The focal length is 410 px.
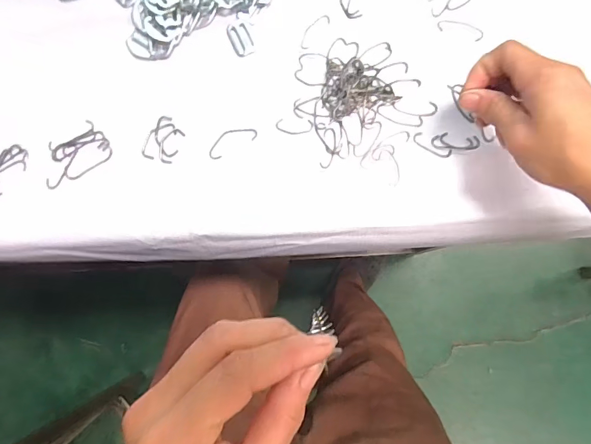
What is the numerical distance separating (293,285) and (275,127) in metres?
0.747

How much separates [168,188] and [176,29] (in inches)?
5.68

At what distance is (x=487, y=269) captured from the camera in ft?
3.416

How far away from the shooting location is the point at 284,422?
0.177 metres

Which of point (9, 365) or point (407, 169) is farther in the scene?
point (9, 365)

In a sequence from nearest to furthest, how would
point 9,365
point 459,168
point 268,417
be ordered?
point 268,417
point 459,168
point 9,365

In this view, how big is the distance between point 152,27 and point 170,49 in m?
0.024

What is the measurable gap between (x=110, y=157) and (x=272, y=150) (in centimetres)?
14.3

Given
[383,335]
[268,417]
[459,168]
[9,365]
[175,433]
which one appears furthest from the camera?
[9,365]

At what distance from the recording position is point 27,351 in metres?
1.119

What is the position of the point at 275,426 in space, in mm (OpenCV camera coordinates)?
(-8, 88, 176)

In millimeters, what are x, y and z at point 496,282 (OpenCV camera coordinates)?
(518, 156, 1049)

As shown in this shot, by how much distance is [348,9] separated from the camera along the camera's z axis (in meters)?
0.367

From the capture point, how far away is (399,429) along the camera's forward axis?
0.489 metres

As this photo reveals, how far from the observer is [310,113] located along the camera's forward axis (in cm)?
35.4

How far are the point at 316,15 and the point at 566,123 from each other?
23.1 centimetres

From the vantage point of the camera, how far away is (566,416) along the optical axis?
38.02 inches

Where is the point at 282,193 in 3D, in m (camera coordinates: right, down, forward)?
(-0.011, -0.024, 0.347)

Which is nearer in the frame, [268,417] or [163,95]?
[268,417]

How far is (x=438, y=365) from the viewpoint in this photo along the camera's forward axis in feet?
3.461

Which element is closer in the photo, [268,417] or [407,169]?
[268,417]

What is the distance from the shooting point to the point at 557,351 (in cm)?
107.3

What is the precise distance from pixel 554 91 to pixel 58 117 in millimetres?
383
